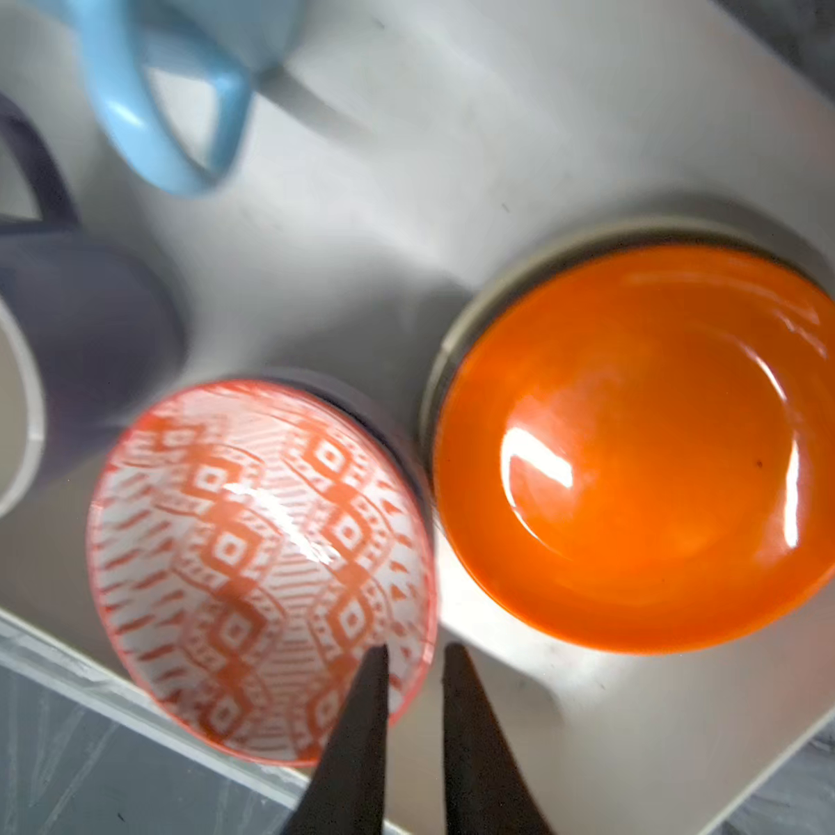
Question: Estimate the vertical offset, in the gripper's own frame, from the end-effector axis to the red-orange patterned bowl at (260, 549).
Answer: Down by 38 millimetres

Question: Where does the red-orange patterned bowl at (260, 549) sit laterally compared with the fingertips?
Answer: Left by 58 millimetres

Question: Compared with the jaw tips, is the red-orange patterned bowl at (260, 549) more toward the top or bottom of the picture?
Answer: Top

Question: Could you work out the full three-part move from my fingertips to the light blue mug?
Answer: Left by 56 millimetres, up by 115 millimetres, forward by 107 millimetres

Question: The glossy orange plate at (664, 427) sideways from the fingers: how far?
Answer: Right by 93 millimetres

